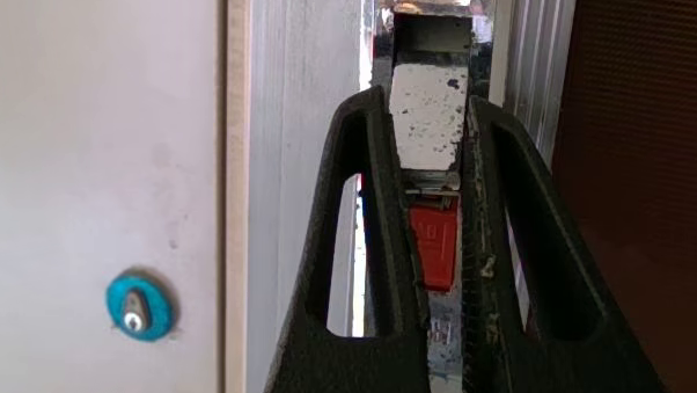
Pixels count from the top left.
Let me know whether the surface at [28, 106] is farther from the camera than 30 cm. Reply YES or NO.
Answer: YES
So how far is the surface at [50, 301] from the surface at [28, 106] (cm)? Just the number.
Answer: 13.7
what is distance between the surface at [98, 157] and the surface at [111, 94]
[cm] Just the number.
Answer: 4.3
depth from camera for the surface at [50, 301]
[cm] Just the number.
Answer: 53.0
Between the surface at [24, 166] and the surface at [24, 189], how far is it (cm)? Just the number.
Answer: 1.6
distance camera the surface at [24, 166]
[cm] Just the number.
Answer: 50.1
